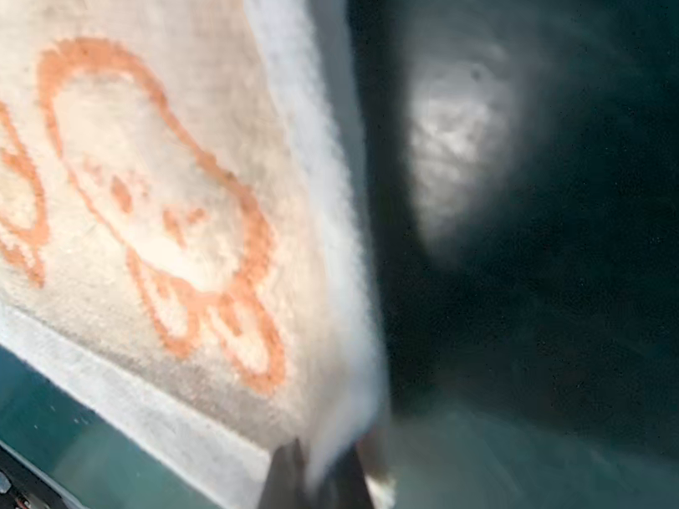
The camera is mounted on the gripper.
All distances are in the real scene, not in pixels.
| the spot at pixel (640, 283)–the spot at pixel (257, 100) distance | 1.9 inches. |
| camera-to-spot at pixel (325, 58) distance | 2.4 inches. |
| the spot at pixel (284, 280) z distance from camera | 3.4 inches. |
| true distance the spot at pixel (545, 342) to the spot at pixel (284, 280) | 1.4 inches. |
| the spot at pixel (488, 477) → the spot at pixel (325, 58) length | 3.0 inches. |
